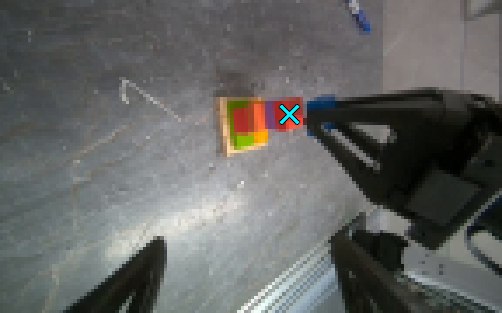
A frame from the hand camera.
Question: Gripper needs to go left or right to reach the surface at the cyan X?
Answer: right

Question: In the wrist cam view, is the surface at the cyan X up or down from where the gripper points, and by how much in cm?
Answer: up 3.5 centimeters

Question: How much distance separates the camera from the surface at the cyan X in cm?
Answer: 18.2 centimeters

